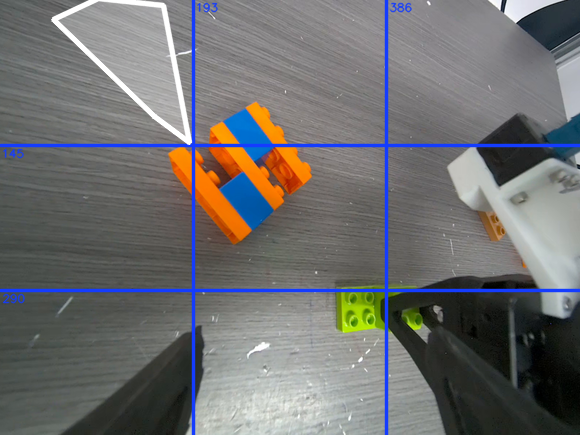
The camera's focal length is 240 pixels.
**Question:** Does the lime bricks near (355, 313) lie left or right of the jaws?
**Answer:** right

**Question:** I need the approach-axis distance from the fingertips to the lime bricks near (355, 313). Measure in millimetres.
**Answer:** 78 millimeters

